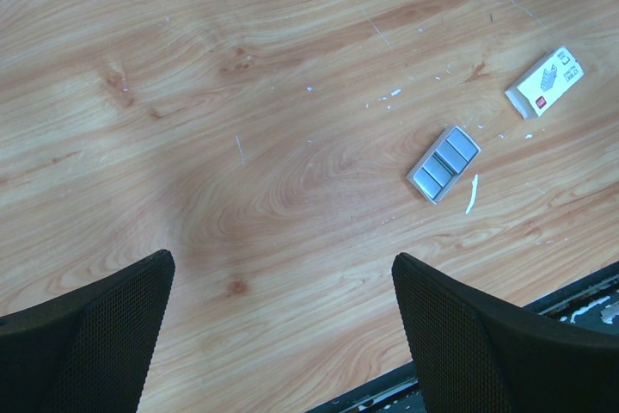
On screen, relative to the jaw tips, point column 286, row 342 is lower.
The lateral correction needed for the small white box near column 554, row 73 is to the right.
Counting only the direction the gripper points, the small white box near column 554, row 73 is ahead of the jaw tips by 19.8 cm.
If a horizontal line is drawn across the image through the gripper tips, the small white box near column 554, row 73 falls above it.
